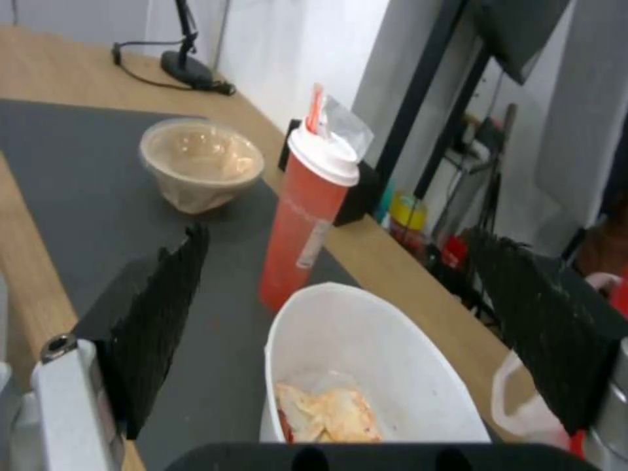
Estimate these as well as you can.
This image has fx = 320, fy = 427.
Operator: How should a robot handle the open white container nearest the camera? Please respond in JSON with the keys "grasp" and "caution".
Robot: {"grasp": "Grip the side wall gently and keep the container upright.", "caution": "Avoid tilting or crushing it, as there is something inside."}
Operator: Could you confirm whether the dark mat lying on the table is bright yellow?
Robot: The mat on the table is dark grey rather than bright yellow.
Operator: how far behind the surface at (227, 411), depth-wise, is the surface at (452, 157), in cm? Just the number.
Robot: 133.0
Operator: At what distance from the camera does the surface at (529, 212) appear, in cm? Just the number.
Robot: 227.2
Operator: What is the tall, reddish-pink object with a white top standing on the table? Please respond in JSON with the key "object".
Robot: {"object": "lidded drink cup"}
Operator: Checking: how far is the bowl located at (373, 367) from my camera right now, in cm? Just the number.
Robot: 38.7
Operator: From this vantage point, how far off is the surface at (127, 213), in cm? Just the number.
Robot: 43.9
